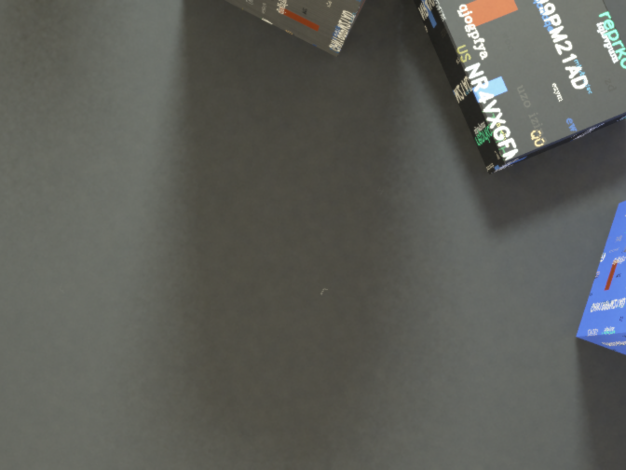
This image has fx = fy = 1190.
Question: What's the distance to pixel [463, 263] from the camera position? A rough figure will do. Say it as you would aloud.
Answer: twenty inches

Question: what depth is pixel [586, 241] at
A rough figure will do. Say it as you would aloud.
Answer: twenty inches

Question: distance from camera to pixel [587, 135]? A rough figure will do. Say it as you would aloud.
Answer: twenty inches

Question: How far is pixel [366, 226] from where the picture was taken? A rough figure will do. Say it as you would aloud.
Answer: twenty inches

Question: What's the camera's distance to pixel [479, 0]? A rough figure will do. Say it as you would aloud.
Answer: nineteen inches

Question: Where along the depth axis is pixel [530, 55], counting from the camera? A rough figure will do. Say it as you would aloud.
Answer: nineteen inches

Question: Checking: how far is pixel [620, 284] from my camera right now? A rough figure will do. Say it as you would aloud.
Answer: eighteen inches

